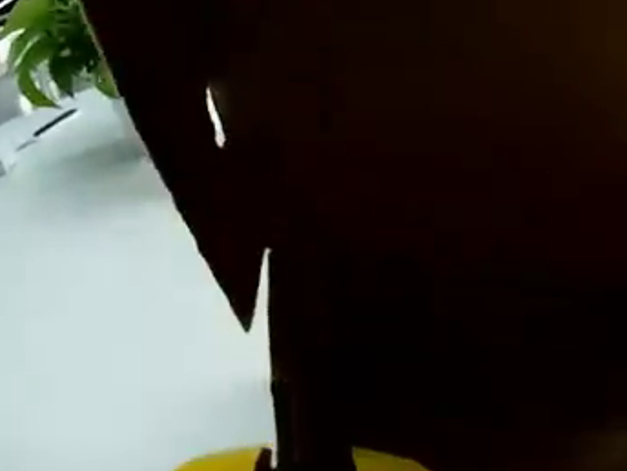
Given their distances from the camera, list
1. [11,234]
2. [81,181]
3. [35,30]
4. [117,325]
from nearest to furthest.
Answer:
[117,325], [35,30], [11,234], [81,181]

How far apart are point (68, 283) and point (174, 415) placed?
0.18 metres

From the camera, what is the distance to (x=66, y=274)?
310 millimetres

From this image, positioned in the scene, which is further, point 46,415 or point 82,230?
point 82,230

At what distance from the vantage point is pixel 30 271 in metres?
0.32

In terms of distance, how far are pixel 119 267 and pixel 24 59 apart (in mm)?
310

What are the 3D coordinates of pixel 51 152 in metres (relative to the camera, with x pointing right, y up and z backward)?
(-0.468, 0.161, -0.570)

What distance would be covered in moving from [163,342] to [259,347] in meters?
0.07

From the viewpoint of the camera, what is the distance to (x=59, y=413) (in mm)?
202

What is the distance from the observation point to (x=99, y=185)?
0.43m

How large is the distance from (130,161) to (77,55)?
16.5cm

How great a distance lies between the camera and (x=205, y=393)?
0.697 ft

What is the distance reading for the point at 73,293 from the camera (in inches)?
11.40

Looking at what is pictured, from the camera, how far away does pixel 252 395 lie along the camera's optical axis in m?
0.21

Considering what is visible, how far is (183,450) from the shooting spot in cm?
18.4

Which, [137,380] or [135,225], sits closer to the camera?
[137,380]

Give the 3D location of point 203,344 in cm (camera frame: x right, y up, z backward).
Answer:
(-7.3, -7.1, -24.1)

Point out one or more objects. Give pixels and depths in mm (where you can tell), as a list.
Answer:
- white table [15,338]: 255 mm
- brown lid [434,64]
